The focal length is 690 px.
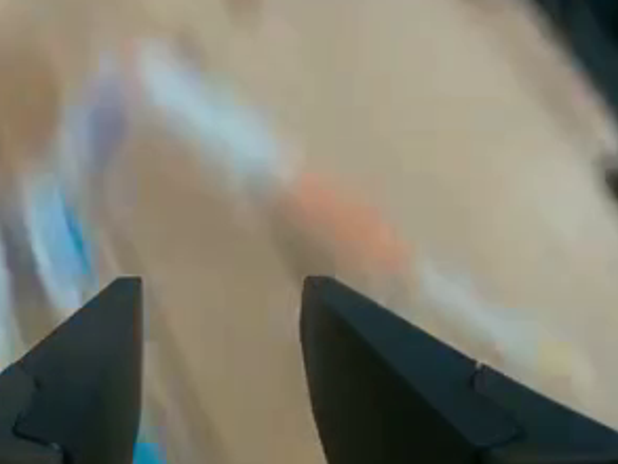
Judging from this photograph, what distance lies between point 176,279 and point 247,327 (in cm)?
2.7

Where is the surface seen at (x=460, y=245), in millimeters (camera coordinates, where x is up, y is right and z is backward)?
(-4, 50, -248)

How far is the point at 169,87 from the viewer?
0.678 feet

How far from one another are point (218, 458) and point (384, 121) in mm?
131

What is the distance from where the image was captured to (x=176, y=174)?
22.8 cm

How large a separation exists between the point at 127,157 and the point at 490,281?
0.129 m

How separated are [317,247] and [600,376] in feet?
0.329

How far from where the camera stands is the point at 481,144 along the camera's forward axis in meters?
0.264

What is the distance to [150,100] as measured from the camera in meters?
0.205

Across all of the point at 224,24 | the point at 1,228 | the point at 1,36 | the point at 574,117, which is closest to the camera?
the point at 1,228

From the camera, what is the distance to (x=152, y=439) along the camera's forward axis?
0.200 meters

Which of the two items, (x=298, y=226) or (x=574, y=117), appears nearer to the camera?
(x=298, y=226)

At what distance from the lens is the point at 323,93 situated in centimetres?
25.4

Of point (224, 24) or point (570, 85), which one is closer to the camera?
point (224, 24)

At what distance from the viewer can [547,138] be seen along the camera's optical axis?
0.273 meters

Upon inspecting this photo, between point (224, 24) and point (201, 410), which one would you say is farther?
point (224, 24)

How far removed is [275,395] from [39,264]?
0.084 metres

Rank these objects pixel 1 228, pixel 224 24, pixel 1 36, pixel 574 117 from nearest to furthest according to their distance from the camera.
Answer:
1. pixel 1 228
2. pixel 1 36
3. pixel 224 24
4. pixel 574 117

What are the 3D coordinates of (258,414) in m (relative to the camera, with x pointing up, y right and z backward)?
(-0.055, -0.016, -0.211)

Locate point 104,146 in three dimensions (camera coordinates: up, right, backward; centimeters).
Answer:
(2.8, -6.8, -21.9)

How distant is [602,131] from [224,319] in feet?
0.533

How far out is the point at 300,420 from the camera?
214mm

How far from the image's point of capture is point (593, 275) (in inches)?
10.16
